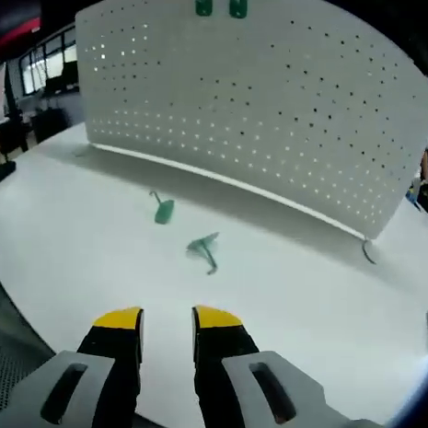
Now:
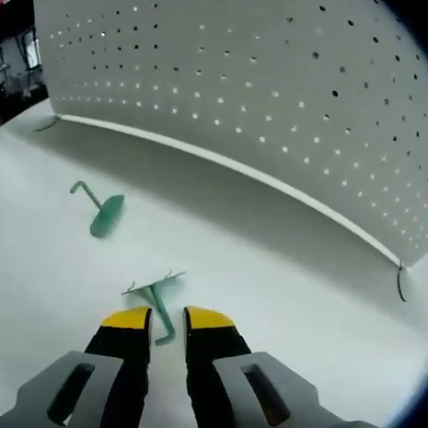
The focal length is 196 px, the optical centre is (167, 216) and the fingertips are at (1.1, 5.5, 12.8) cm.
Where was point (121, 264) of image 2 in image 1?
[180, 236]
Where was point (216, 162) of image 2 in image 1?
[225, 182]
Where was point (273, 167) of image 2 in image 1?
[265, 184]
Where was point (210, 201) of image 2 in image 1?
[225, 204]
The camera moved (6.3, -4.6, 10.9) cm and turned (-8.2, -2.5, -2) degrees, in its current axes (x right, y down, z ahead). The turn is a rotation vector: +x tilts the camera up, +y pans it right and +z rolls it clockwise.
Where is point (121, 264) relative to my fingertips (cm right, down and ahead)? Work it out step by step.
In image 1: (180, 236)
Lens distortion: small
With the camera's turn undone = (180, 236) rotated by (8.2, 2.5, 2) degrees = (188, 208)
Shift in x = 188 - 121 = 67 px
Pixels from centre = 188 - 167 = 21 px
Depth = (focal length * move right - pixels from centre * move ahead) / shift = (196 * 6.3 - 21 * 10.9) / 67 = (1234.8 - 228.9) / 67 = 1005.9 / 67 = 15.0 cm
Right of the camera ≈ -3.6 cm
Down from the camera ≈ 3.8 cm
Offset = (right, down, depth) - fingertips = (-3.6, 3.8, 15.0) - (1.1, 5.5, 12.8) = (-4.7, -1.7, 2.2) cm
If I closed now, would that point be between the fingertips? no
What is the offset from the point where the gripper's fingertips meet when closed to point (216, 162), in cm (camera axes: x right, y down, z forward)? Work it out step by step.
In image 1: (225, 182)
Lens distortion: too large to triangulate
Estimated depth ≈ 21.9 cm
Right of the camera ≈ 5.8 cm
Down from the camera ≈ -6.4 cm
Offset = (right, down, depth) - fingertips = (5.8, -6.4, 21.9) - (1.1, 5.5, 12.8) = (4.7, -11.9, 9.1) cm
If I closed now, would that point be between the fingertips? no
